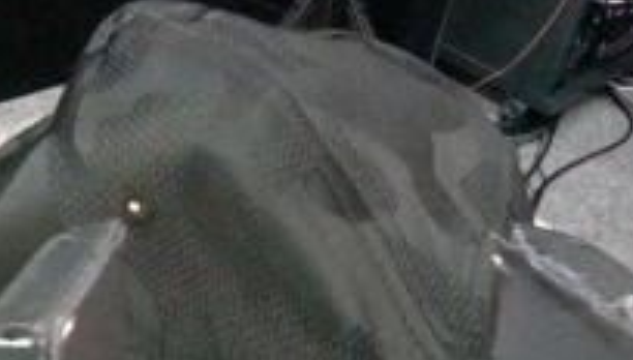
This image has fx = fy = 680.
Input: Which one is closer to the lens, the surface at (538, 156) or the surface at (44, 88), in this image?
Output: The nearer one is the surface at (44, 88).
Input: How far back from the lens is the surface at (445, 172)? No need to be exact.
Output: The surface at (445, 172) sits about 15cm away.
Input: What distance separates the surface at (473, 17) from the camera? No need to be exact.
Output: Its depth is about 162cm.
